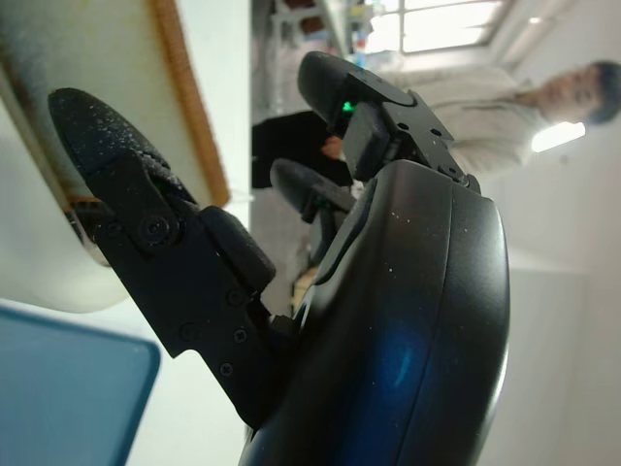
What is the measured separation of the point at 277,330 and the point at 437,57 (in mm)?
4610

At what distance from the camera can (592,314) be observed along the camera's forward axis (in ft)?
7.515

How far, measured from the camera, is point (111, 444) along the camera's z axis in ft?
0.951

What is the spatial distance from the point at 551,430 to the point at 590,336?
1.005m

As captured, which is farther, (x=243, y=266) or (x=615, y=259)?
(x=615, y=259)

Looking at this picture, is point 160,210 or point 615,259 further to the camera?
point 615,259

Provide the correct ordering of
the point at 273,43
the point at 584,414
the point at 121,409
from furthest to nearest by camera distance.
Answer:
1. the point at 584,414
2. the point at 273,43
3. the point at 121,409

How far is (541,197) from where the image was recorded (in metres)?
2.792

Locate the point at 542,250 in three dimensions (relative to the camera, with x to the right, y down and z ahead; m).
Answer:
(2.354, 0.223, 2.797)

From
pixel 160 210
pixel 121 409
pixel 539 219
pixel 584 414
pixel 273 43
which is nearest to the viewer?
pixel 160 210

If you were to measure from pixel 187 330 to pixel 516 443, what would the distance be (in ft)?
14.172

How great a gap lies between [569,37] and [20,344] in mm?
3775

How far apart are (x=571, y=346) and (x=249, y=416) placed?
137.52 inches

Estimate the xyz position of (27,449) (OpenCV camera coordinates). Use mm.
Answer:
(-216, 175, 218)

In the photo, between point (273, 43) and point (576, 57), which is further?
point (576, 57)

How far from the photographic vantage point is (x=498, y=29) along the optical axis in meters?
3.079

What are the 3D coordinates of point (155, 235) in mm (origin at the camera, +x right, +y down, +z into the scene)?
(-32, 2, 64)

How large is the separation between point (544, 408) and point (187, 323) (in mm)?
3875

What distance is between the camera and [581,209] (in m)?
2.390

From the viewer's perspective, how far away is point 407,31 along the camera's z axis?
3.099 m

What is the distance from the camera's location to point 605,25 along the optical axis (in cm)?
211.7

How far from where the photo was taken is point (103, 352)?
287mm

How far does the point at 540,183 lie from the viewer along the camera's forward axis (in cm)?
278.8
